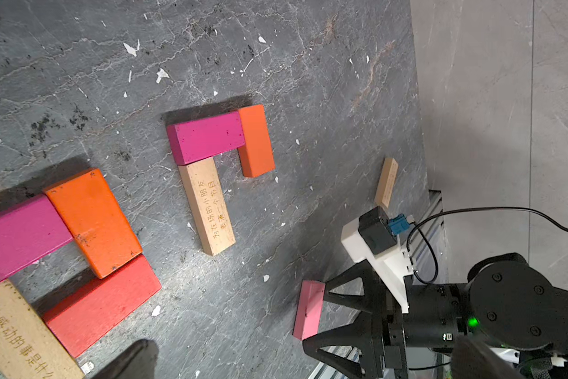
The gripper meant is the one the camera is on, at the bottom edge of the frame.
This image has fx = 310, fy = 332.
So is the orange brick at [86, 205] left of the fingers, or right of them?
Looks like left.
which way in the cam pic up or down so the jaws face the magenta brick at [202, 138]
Nudge it up.
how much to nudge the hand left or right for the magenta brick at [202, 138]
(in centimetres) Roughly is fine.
From here, 8 cm to the left.
